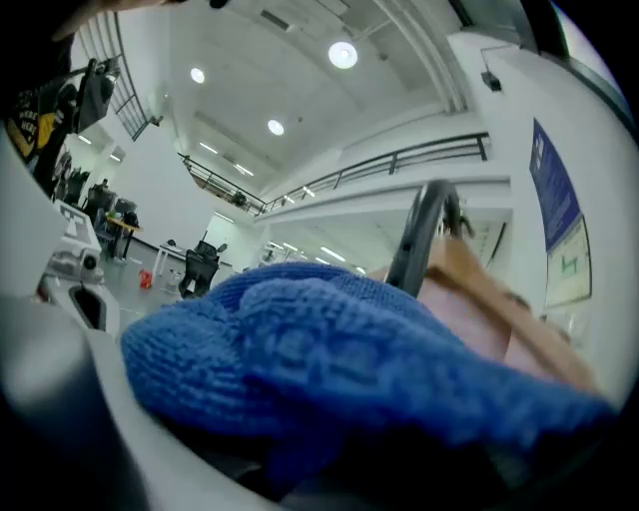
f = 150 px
Between the spot at pixel (395, 200) and the pole at (419, 234), the lens is nearest to the pole at (419, 234).
The spot at pixel (316, 130) has a depth from the camera of 3.6 m.
The z-distance from the camera to the spot at pixel (322, 200) is 2.7 m.
The Euclidean distance from the pole at (419, 234) to the spot at pixel (395, 134) measures 3.6 m.
The spot at pixel (418, 279) is at a depth of 0.1 m.
The spot at pixel (375, 117) has a depth from the camera of 2.7 m.
The spot at pixel (380, 153) appears at a camera distance of 2.5 m.
From where the picture was taken, the spot at pixel (395, 134) is about 2.4 m away.
